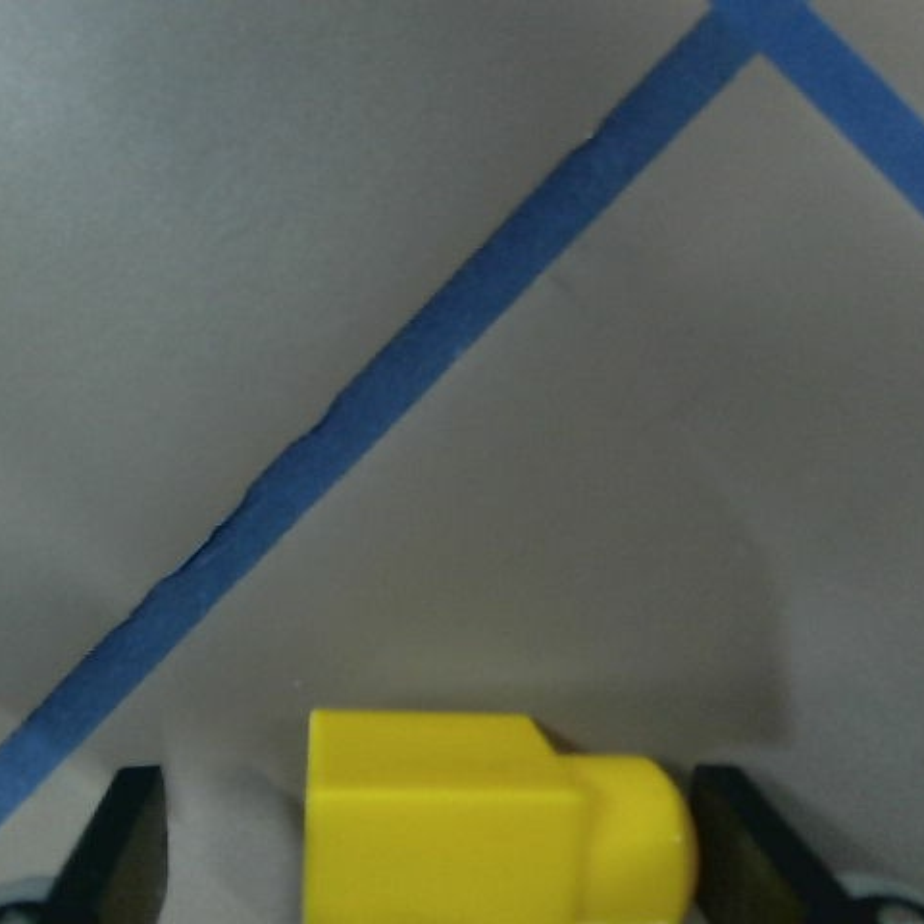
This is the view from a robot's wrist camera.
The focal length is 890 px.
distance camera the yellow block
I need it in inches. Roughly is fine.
About 5 inches from the camera.
